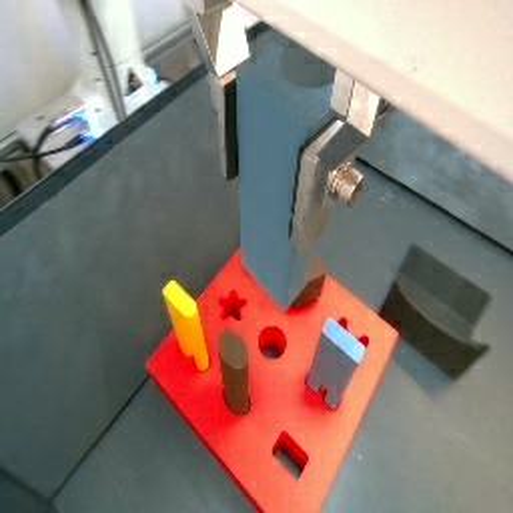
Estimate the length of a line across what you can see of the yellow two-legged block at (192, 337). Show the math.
Real size ~ 10.1 cm
Edges: (173, 280), (203, 370)
Size in pixels = sqrt((203 - 173)**2 + (370 - 280)**2) = 95 px
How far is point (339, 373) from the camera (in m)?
0.311
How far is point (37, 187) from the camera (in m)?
0.389
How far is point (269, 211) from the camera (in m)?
0.163
